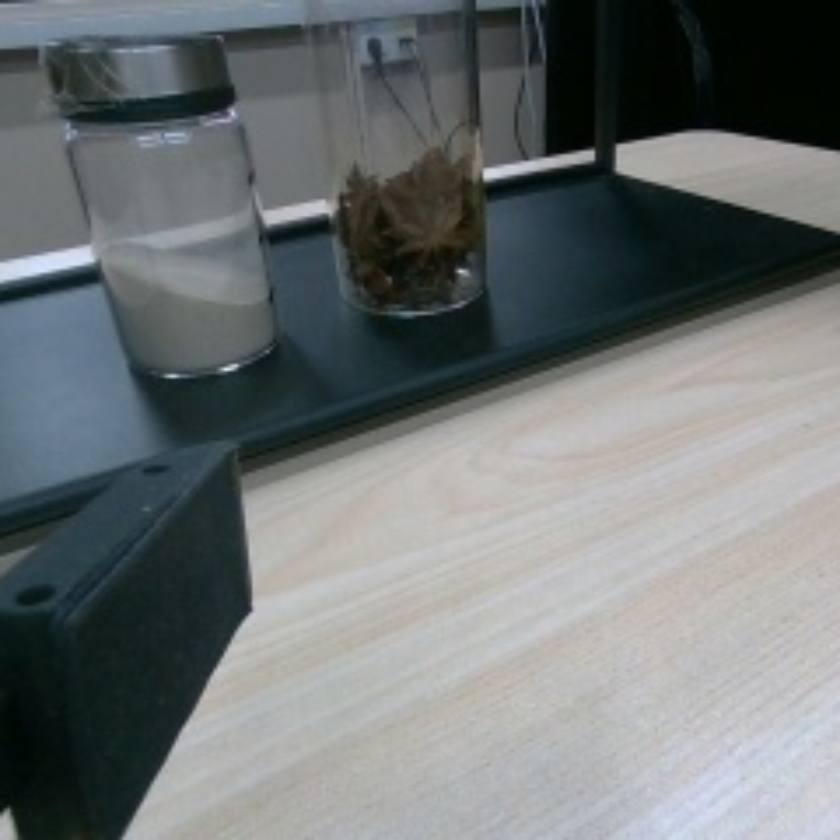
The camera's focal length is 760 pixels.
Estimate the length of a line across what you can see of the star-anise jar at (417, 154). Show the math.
True size ≈ 5.8 cm
Edges: (329, 159), (480, 152)
Apparent size = √((480 - 329)² + (159 - 152)²) = 151 px
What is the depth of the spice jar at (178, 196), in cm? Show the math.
True size ≈ 5.5 cm
Edges: (87, 220), (253, 177)
Apparent size = √((253 - 87)² + (220 - 177)²) = 171 px
Depth = focal length · true size / apparent size = 760 · 5.5 / 171 = 24.4 cm
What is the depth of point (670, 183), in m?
0.513
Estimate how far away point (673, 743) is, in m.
0.148
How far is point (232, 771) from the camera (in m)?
0.147
